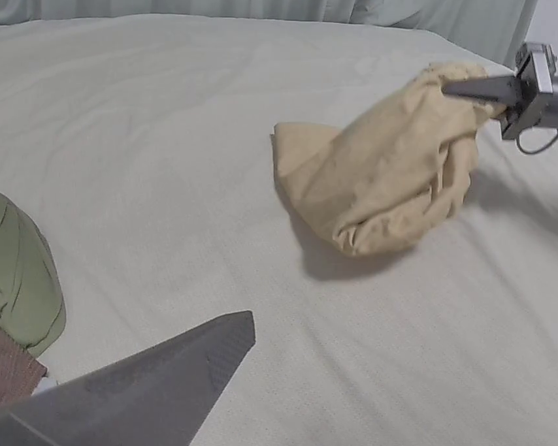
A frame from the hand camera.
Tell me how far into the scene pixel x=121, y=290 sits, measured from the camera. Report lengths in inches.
10.7
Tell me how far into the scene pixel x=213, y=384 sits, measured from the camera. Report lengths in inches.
3.6
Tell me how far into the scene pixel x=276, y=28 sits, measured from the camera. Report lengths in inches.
38.3
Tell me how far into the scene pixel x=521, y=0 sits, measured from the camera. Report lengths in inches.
50.5
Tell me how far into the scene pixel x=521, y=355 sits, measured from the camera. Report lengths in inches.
8.8
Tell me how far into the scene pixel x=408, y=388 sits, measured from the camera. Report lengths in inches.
8.6
